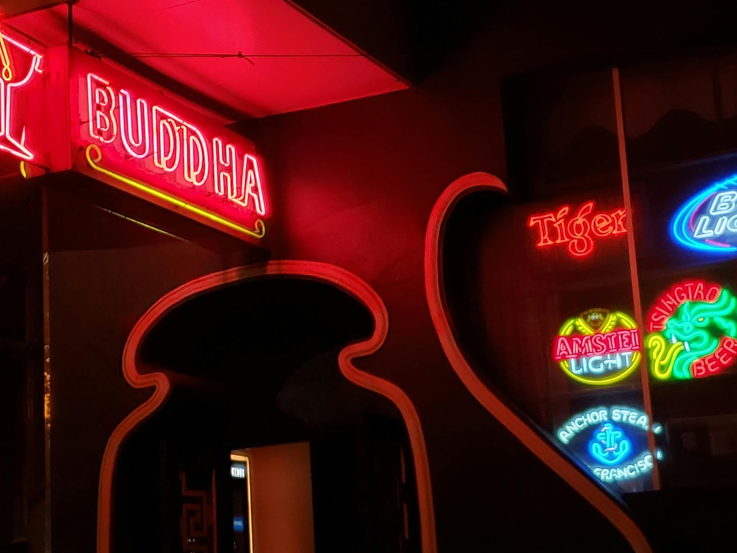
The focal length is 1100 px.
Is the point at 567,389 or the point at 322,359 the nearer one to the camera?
the point at 567,389

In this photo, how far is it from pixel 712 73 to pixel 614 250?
1343 millimetres

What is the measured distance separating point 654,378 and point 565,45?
232 centimetres

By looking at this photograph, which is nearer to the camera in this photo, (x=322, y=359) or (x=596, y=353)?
(x=596, y=353)

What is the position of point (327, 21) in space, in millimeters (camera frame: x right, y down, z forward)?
(-253, -1588, 6869)

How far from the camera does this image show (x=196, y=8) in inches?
262

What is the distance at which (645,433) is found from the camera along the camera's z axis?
273 inches

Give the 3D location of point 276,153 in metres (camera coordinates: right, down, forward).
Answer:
(-0.69, -0.92, 8.26)

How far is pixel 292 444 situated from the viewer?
355 inches

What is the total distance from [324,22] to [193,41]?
90 cm

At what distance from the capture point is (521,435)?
23.1 ft

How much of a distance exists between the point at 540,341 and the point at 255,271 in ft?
7.00

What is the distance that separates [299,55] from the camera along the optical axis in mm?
7328

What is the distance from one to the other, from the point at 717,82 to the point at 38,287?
7.63 meters

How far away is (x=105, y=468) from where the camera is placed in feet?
27.1

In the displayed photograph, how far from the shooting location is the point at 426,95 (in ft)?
25.7

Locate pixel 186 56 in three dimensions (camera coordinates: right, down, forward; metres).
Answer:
(-1.21, -1.46, 7.31)

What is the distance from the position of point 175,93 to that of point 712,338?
4.04m

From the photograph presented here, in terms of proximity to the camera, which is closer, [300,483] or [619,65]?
[619,65]

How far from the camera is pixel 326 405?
28.8 ft

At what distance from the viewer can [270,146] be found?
8.29 meters
